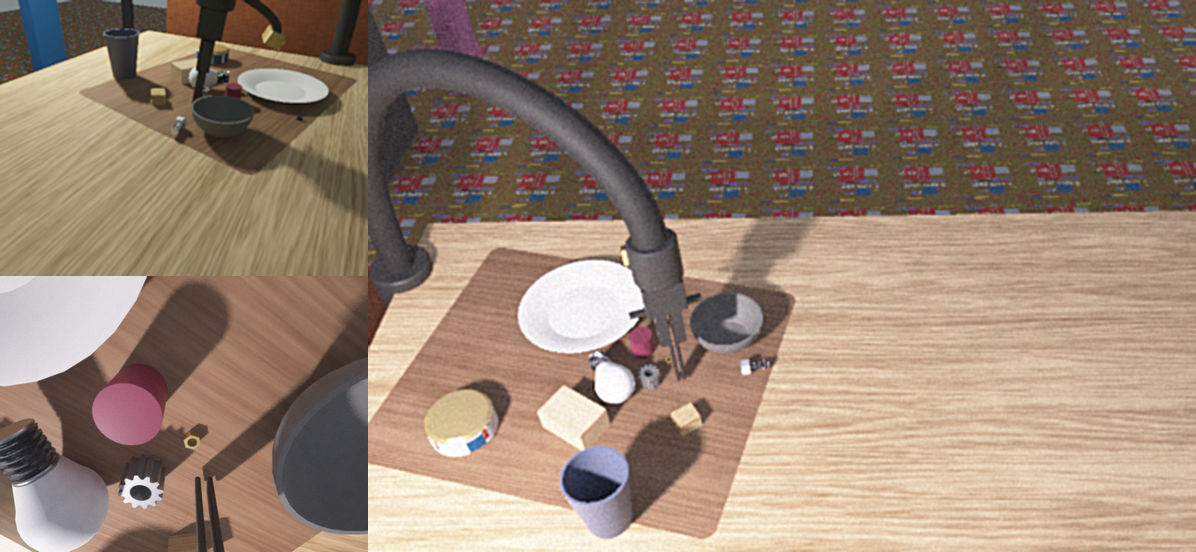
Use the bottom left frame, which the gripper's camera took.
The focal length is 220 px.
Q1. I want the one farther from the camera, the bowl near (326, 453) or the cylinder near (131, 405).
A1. The bowl

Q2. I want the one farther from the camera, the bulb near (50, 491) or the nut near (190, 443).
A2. The nut

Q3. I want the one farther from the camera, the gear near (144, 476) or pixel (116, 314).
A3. The gear near (144, 476)

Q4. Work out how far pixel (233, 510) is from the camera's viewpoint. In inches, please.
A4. Roughly 7 in

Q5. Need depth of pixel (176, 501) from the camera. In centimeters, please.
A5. Roughly 17 cm

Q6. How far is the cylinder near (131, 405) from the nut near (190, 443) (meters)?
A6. Roughly 0.06 m

